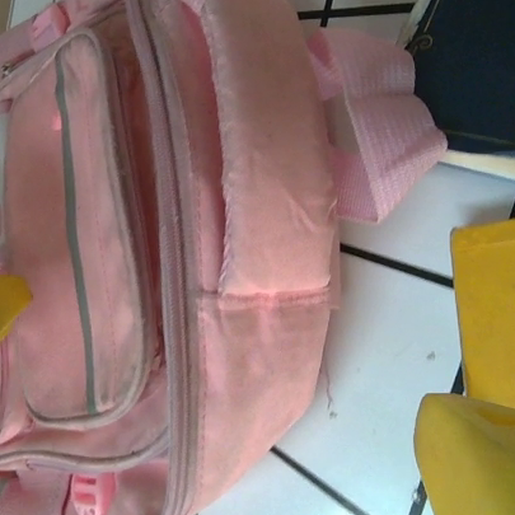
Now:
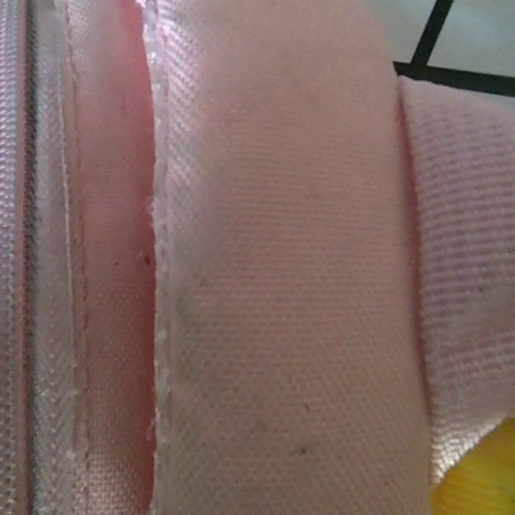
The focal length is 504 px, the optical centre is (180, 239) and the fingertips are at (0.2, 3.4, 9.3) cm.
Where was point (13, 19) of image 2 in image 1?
[137, 24]
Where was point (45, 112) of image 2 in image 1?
[162, 60]
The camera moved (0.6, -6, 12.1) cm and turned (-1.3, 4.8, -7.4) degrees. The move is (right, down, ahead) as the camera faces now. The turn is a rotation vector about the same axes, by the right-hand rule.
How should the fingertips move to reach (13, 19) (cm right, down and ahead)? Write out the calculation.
In image 1: (137, 24)
Lens distortion: small
With the camera's turn undone = (137, 24) rotated by (1.3, -4.8, 7.4) degrees = (123, 2)
Shift in x = 123 − 13 = 110 px
Pixels from centre = 123 − 180 = -57 px
Depth = (focal length × move right − pixels from centre × move ahead) ÷ shift = (504 × 0.6 − (-57) × 12.1) ÷ 110 = (302.4 − (-689.7)) ÷ 110 = 992.1 ÷ 110 = 9.0 cm
Right of the camera = (x − centre x) × depth ÷ focal length = (13 − 180) × 9.0 ÷ 504 = -3.0 cm
Down from the camera = (y − centre y) × depth ÷ focal length = (19 − 239) × 9.0 ÷ 504 = -3.9 cm
From the fingertips = (right, down, depth) − fingertips = (-3.0, -3.9, 9.0) − (0.2, 3.4, 9.3) = (-3.2, -7.3, -0.3) cm
Is that point where the fingertips would close? no
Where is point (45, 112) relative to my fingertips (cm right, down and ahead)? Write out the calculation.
In image 1: (162, 60)
Lens distortion: small
With the camera's turn undone = (162, 60) rotated by (1.3, -4.8, 7.4) degrees = (144, 43)
Shift in x = 144 − 45 = 99 px
Pixels from centre = 144 − 180 = -36 px
Depth = (focal length × move right − pixels from centre × move ahead) ÷ shift = (504 × 0.6 − (-36) × 12.1) ÷ 99 = (302.4 − (-435.6)) ÷ 99 = 738 ÷ 99 = 7.5 cm
Right of the camera = (x − centre x) × depth ÷ focal length = (45 − 180) × 7.5 ÷ 504 = -2.0 cm
Down from the camera = (y − centre y) × depth ÷ focal length = (112 − 239) × 7.5 ÷ 504 = -1.9 cm
From the fingertips = (right, down, depth) − fingertips = (-2.0, -1.9, 7.5) − (0.2, 3.4, 9.3) = (-2.2, -5.3, -1.8) cm
Is that point where the fingertips would close? no
